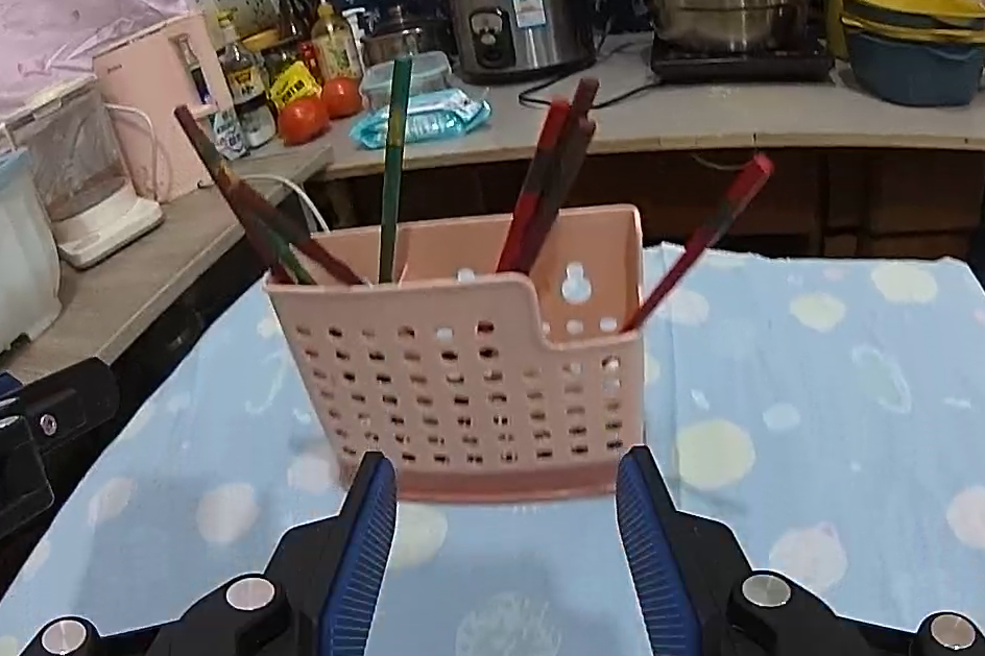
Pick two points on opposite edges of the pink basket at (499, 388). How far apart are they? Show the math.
True span ~ 17.9 cm
Edges: (301, 374), (641, 347)
Span in the image = sqrt((641 - 301)**2 + (374 - 347)**2) = 341 px
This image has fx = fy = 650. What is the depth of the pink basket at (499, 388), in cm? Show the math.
Distance from the camera = focal length * true span / span in the image = 650 * 17.9 / 341 = 34.1 cm
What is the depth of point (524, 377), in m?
0.316
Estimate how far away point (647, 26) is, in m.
1.267
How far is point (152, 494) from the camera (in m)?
0.394
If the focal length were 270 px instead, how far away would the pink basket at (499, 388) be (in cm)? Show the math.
Distance from the camera = focal length * true span / span in the image = 270 * 17.9 / 341 = 14.2 cm
